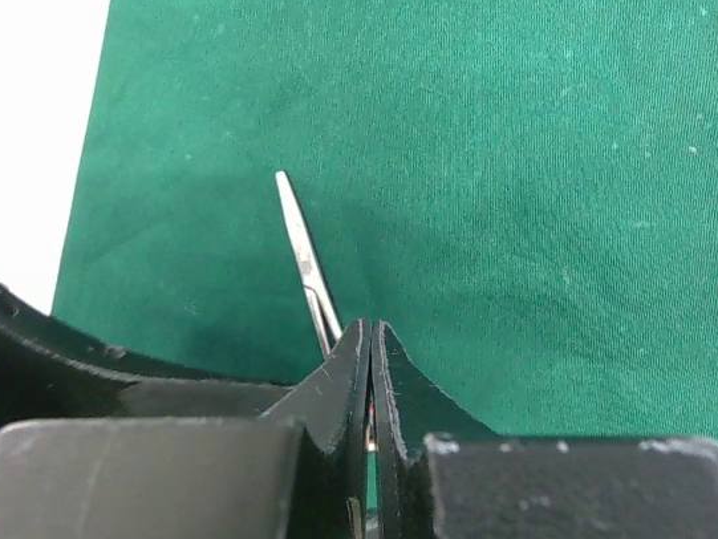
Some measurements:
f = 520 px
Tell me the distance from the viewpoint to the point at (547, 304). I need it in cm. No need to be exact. Approx. 18 cm
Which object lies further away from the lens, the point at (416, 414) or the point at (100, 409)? The point at (100, 409)
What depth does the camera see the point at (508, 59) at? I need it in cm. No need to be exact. Approx. 16 cm
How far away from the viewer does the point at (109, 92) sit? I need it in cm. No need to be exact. Approx. 20 cm
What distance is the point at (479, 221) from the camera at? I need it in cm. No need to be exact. Approx. 17 cm
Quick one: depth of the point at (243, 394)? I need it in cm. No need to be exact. Approx. 17 cm
